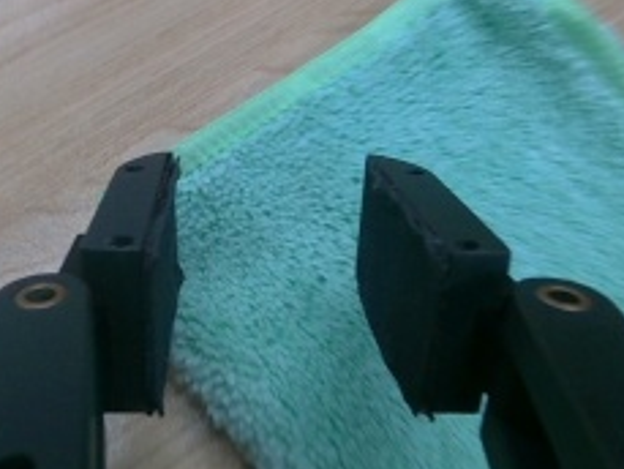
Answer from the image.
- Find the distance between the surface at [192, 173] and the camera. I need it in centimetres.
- About 12.3 centimetres.
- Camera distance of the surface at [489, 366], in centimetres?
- About 8.1 centimetres.
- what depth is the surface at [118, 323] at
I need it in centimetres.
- About 7.4 centimetres.
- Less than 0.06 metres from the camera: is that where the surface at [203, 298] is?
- No.
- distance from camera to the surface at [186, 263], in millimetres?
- About 114 millimetres.
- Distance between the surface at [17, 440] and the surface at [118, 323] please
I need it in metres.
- About 0.026 metres.
